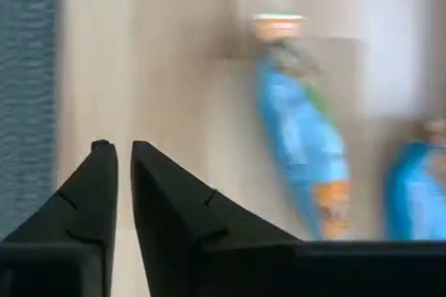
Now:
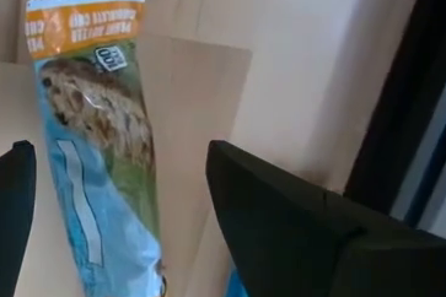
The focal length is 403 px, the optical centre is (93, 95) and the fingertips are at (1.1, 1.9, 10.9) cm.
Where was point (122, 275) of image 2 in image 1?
[320, 165]
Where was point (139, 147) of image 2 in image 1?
[319, 83]
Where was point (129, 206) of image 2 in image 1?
[319, 116]
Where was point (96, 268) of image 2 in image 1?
[302, 167]
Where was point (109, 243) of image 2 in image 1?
[309, 144]
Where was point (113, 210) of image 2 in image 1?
[309, 117]
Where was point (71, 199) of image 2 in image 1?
[282, 121]
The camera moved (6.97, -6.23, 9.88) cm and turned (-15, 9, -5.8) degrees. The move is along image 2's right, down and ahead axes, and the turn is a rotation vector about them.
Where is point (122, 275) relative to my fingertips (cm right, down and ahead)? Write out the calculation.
Match in image 1: (320, 165)
Lens distortion: small
Corrected for the turn = (320, 165) rotated by (15, -9, 5.8) degrees = (238, 75)
Parallax in y = 75 − 275 = -200 px
Pixels from centre = 75 − 95 = -20 px
Depth = (focal length × move down − pixels from centre × move ahead) / parallax = (403 × (-6.23) − (-20) × 9.88) / (-200) = (-2510.69 − (-197.6)) / (-200) = -2313.09 / (-200) = 11.6 cm
Right of the camera = (x − centre x) × depth / focal length = (122 − 93) × 11.6 / 403 = 0.8 cm
Down from the camera = (y − centre y) × depth / focal length = (275 − 95) × 11.6 / 403 = 5.2 cm
Offset = (right, down, depth) − fingertips = (0.8, 5.2, 11.6) − (1.1, 1.9, 10.9) = (-0.3, 3.3, 0.7) cm
Is that point where the fingertips would close? no
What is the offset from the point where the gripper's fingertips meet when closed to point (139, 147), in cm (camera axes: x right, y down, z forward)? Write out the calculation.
Match in image 1: (319, 83)
Lens distortion: small
Corrected for the turn = (319, 83) rotated by (15, -9, 5.8) degrees = (253, -2)
Parallax in y = -2 − 147 = -149 px
Pixels from centre = -2 − 95 = -97 px
Depth = (focal length × move down − pixels from centre × move ahead) / parallax = (403 × (-6.23) − (-97) × 9.88) / (-149) = (-2510.69 − (-958.36)) / (-149) = -1552.33 / (-149) = 10.4 cm
Right of the camera = (x − centre x) × depth / focal length = (139 − 93) × 10.4 / 403 = 1.2 cm
Down from the camera = (y − centre y) × depth / focal length = (147 − 95) × 10.4 / 403 = 1.3 cm
Offset = (right, down, depth) − fingertips = (1.2, 1.3, 10.4) − (1.1, 1.9, 10.9) = (0.1, -0.6, -0.5) cm
Is that point where the fingertips would close? yes
